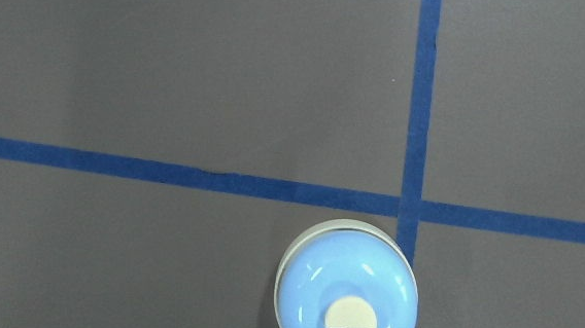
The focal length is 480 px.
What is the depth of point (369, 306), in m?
0.18
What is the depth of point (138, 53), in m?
0.23
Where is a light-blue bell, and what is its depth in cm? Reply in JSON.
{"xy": [346, 293], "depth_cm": 18.5}
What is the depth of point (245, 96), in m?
0.23
